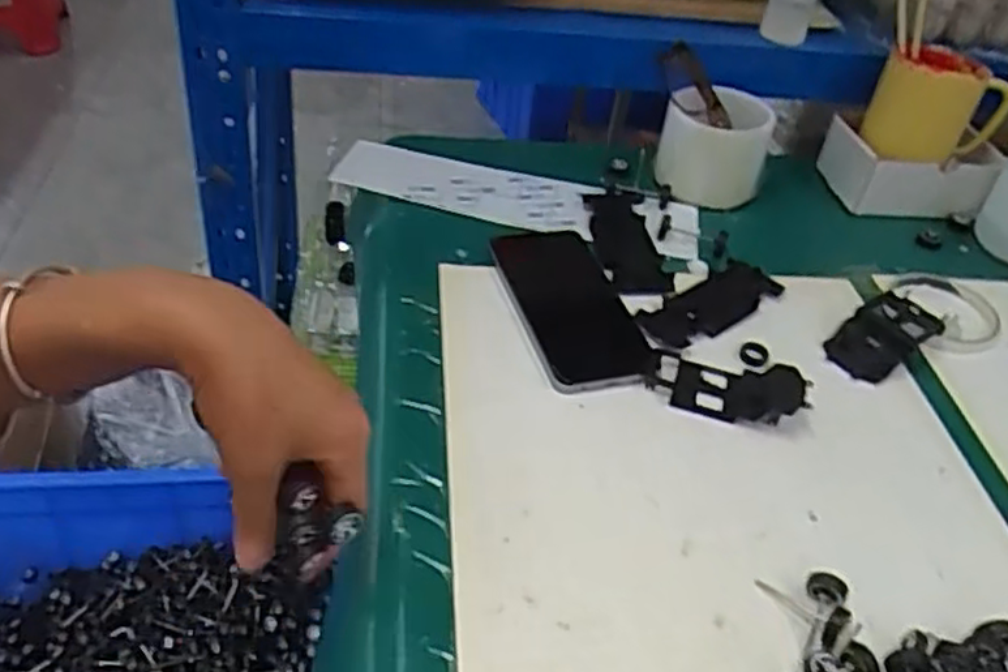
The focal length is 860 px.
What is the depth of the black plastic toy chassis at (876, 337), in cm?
60.6
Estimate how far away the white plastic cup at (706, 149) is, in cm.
73.8
